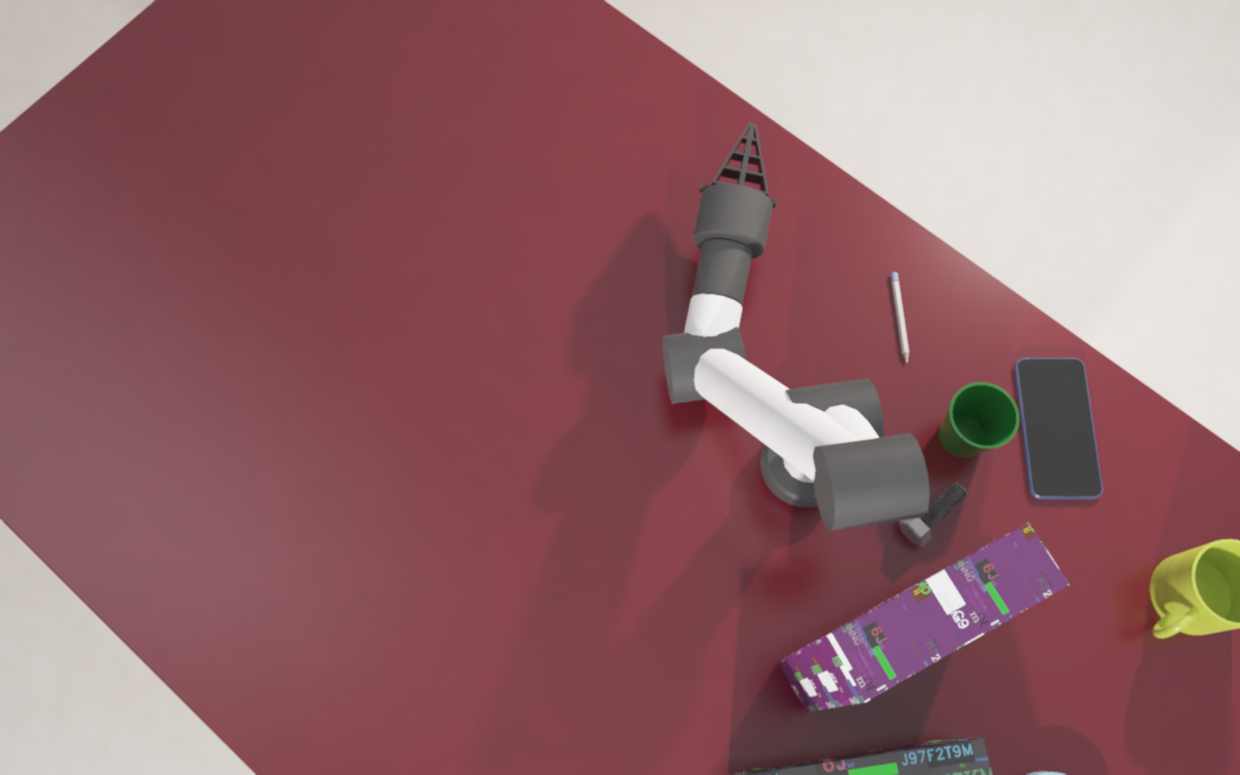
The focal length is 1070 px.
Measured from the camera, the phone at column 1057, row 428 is 1.173 m away.
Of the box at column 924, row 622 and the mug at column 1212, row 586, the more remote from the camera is the mug.
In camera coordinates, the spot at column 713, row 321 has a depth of 1.121 m.
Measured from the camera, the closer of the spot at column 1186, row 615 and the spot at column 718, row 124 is the spot at column 1186, row 615.
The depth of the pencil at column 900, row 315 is 1.217 m.
